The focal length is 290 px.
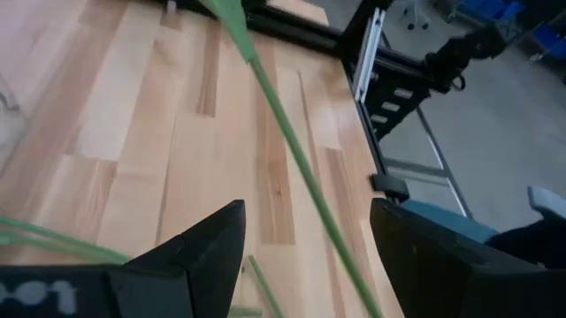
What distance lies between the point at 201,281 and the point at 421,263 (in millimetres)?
55

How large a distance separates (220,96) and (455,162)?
2.362 m

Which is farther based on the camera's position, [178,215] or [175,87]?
[175,87]

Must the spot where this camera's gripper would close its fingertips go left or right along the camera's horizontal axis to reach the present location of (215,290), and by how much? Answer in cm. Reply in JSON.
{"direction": "left", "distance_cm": 2.8}

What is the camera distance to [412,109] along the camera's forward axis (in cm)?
67.0

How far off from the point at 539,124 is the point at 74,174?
182.61 inches

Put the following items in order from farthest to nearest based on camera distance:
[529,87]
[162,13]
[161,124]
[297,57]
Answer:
1. [529,87]
2. [297,57]
3. [162,13]
4. [161,124]

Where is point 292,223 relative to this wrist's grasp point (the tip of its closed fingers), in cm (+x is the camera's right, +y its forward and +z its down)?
(-0.2, 19.7, 4.8)

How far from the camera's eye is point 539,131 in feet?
10.957

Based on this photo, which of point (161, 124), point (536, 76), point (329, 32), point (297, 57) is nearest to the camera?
point (161, 124)

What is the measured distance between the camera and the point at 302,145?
379mm

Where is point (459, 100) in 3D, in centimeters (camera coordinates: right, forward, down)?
(181.0, 294.5, -63.8)

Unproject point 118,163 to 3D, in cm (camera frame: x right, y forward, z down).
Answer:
(-15.8, 26.9, 0.2)

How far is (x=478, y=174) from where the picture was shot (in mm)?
2275

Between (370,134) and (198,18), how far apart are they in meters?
0.330

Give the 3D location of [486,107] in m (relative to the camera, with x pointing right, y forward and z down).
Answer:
(2.223, 3.119, -0.599)

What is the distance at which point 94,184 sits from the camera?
0.821ft

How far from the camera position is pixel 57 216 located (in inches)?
8.89

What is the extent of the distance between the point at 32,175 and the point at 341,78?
1.483 ft

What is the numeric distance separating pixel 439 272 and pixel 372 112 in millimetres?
641

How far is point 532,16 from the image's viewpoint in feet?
1.636

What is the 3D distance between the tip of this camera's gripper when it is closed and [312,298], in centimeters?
19.5

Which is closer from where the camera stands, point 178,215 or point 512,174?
point 178,215

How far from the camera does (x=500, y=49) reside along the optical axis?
1.742 feet

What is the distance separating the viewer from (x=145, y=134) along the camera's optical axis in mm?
298

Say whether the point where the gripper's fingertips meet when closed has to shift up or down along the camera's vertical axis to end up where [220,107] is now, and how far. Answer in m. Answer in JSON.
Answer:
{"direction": "up", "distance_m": 0.088}

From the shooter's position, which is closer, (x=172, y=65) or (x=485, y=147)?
(x=172, y=65)
